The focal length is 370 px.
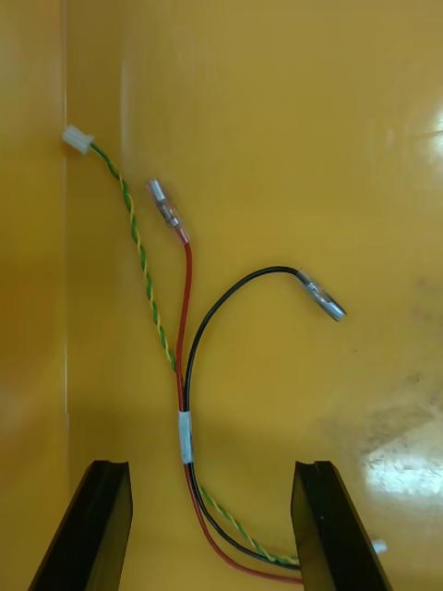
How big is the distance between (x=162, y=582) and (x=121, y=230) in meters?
0.160

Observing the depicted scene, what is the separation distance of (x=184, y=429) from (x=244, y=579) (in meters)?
0.083

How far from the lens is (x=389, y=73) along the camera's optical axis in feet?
0.358

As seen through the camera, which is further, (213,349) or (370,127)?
(213,349)

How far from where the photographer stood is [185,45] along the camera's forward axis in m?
0.110

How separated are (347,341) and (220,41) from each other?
0.107 m

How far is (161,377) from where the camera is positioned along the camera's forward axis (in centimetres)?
13.9

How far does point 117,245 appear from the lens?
0.417ft

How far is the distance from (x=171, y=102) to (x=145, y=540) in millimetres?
176

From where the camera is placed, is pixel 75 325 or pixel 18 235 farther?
pixel 75 325

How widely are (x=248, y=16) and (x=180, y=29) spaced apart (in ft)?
0.068

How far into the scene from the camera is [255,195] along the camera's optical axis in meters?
0.120

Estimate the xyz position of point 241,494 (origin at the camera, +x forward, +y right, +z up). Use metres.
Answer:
(0.151, 0.012, -0.083)

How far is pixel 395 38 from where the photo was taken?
107 mm

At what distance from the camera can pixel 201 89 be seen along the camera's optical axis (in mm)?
113

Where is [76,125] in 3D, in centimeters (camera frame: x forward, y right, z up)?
(11.8, -4.5, 5.5)

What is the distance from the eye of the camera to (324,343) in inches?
5.19

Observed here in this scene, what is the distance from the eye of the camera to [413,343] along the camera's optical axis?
0.426 feet

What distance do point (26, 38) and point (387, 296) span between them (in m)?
0.134

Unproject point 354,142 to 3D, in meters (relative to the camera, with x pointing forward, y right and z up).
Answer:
(0.114, 0.045, 0.048)

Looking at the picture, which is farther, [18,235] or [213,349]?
[213,349]
